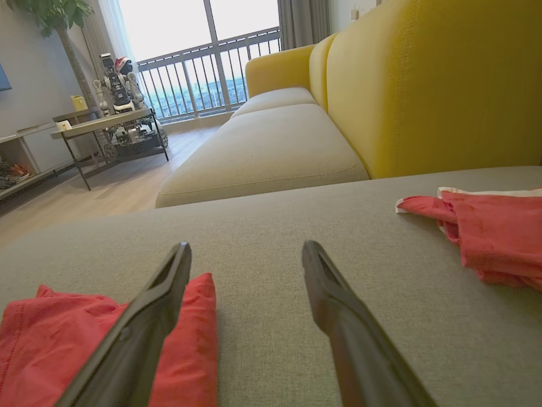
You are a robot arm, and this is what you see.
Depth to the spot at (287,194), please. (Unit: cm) Roughly 47.0 cm
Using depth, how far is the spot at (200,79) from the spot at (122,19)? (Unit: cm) Roughly 126.4 cm
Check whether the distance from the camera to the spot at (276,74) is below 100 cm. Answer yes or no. No
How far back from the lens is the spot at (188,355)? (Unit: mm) Roughly 189 mm
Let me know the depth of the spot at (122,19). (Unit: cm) Roughly 347.0 cm
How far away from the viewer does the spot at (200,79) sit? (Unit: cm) Roughly 378.4 cm
